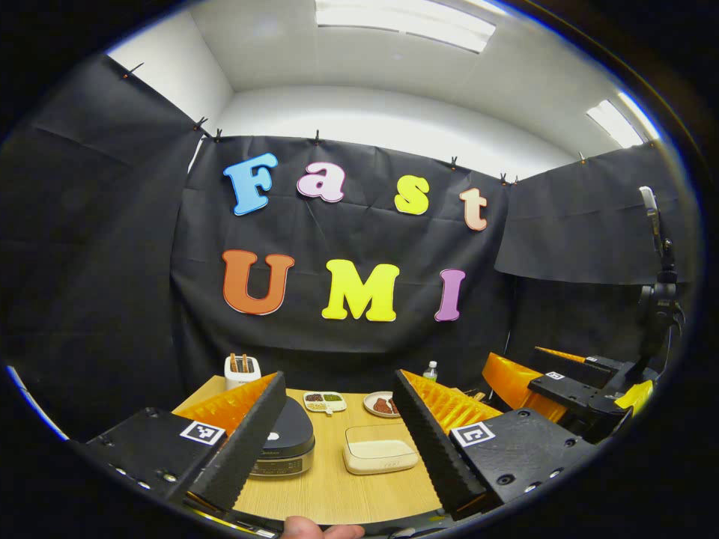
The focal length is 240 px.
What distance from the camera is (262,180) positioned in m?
0.991

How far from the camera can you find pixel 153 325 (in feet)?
2.256

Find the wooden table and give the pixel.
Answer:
[326,498]

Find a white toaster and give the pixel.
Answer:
(242, 368)

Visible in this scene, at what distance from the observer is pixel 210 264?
0.907 m

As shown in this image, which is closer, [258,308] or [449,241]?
[258,308]

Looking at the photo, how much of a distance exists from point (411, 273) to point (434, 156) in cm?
80.1

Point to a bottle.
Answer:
(430, 370)

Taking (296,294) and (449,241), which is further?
(449,241)

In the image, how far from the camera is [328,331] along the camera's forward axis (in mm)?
983

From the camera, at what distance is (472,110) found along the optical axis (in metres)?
1.399

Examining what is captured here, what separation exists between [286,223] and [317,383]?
0.817m

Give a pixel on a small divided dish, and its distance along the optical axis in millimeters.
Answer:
(324, 402), 721 millimeters

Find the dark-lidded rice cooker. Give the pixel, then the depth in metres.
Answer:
(289, 442), 0.302 metres

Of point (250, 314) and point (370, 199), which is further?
point (370, 199)

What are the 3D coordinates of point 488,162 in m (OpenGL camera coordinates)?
(0.874, 0.809, -1.282)

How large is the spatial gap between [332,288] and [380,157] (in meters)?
0.780

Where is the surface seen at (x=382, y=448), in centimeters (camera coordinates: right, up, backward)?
(7.1, -55.2, -47.6)

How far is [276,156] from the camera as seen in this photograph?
1016 mm

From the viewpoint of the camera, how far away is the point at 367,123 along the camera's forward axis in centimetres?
117.1

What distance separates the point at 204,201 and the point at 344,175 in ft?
2.273

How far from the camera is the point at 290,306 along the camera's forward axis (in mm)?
967
